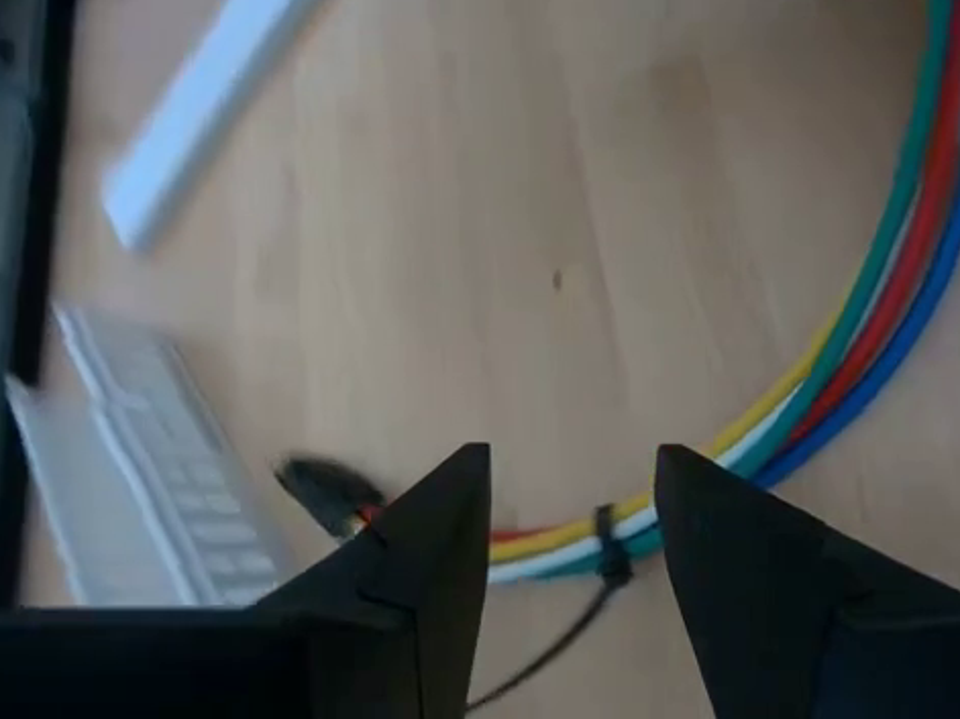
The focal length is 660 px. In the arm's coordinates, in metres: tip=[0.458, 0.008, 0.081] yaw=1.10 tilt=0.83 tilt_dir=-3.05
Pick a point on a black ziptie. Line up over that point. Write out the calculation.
Black ziptie: pixel (614, 540)
Going straight down, the gripper lands at: (704, 508)
Offset right in the image ≈ -0.024 m
Offset up in the image ≈ -0.006 m
Image right, in the arm's axes = (cos(yaw), sin(yaw)) = (cos(1.10), sin(1.10)) = (0.454, 0.891)
Image up, in the arm's axes = (-sin(yaw), cos(yaw)) = (-0.891, 0.454)
Move = offset right × image right + offset up × image up = -0.024 × (0.454, 0.891) + (-0.006) × (-0.891, 0.454) = (-0.006, -0.024) m
Target = tip + move = (0.458, 0.008) + (-0.006, -0.024) = (0.452, -0.016) m
Distance to move = √((-0.006)² + (-0.024)²) = 0.025 m
Lined up before moving (within 0.02 m)? 0.025 ≥ 0.02, so no
